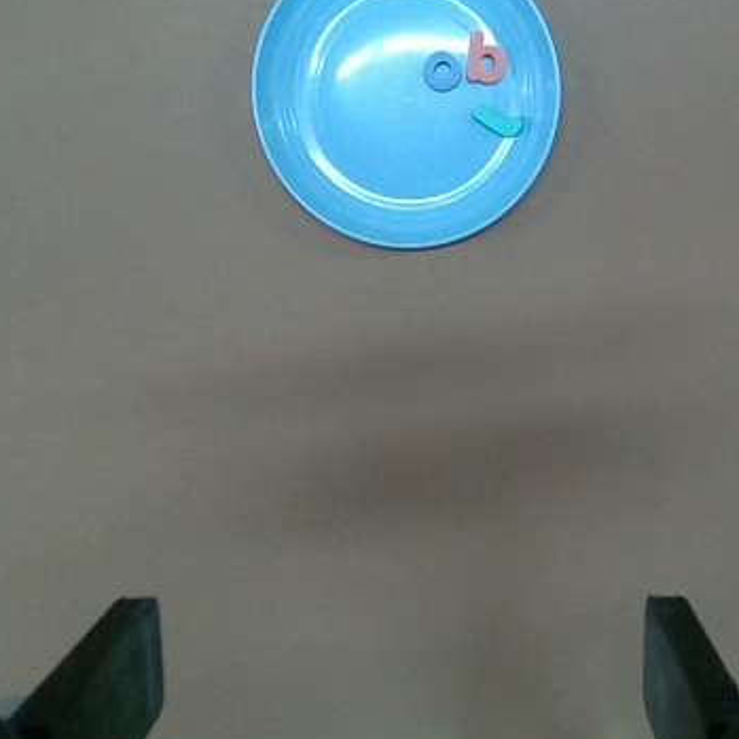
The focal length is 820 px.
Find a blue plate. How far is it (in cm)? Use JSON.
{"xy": [405, 62], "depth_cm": 54.2}
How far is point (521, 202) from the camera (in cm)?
56.8
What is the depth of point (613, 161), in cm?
56.5
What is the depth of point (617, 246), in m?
0.576
